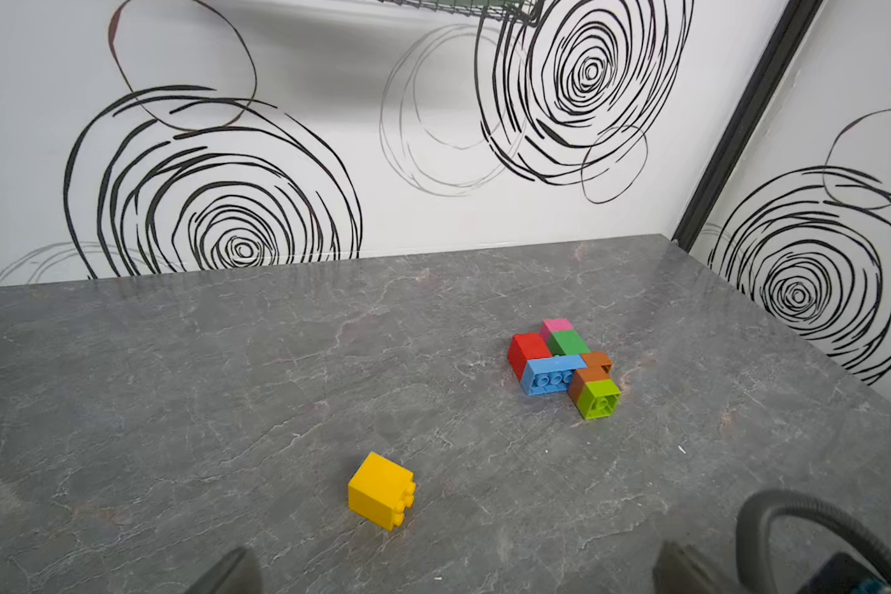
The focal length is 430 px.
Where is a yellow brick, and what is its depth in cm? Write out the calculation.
Position in the image: (378, 489)
Endpoints: (354, 476), (409, 506)
Size in pixels = √((409 − 354)² + (506 − 476)²) = 63 px
True size ≈ 4.6 cm
Depth = focal length × true size / size in pixels = 430 × 4.6 / 63 = 31.4 cm
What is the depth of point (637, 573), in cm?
33.2
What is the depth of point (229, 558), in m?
0.09
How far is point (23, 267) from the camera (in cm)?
46.4
